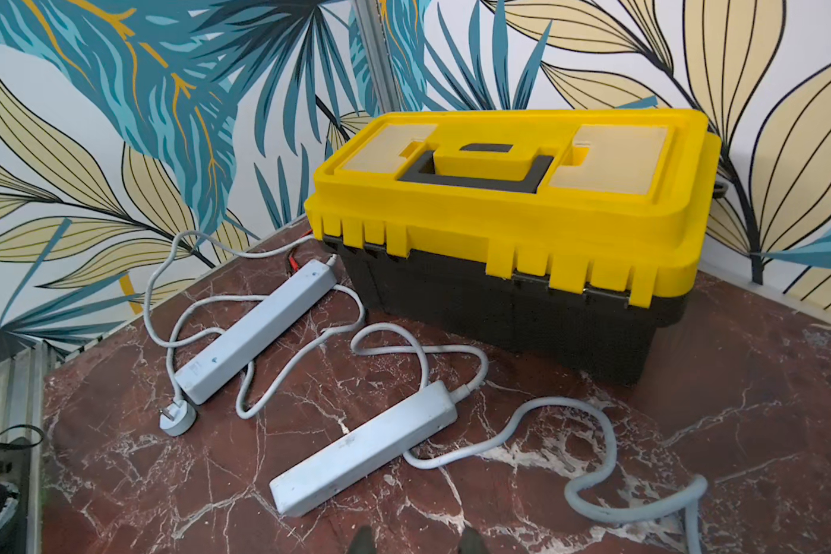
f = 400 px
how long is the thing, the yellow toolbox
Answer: 34.2 cm.
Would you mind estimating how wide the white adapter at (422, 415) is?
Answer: 3.8 cm.
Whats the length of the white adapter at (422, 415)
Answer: 17.2 cm.
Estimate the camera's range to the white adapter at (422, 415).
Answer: 35.0 cm.
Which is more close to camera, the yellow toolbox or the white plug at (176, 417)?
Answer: The yellow toolbox.
